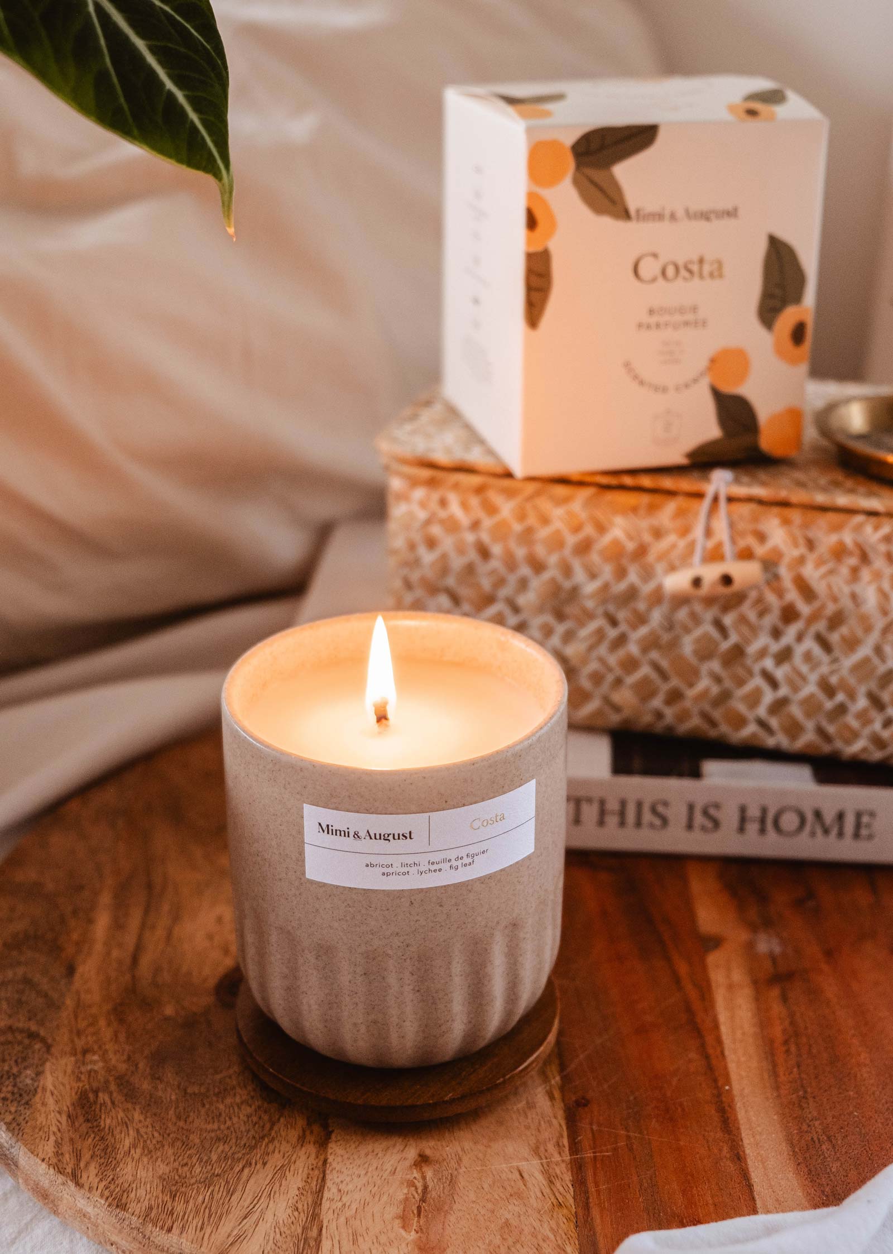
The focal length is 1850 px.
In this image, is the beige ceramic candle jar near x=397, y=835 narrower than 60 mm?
nope
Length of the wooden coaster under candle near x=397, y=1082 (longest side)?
That's around 78 mm.
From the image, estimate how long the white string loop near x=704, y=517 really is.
Around 31 mm long.
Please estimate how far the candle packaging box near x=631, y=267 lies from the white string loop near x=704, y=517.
About 82 mm.
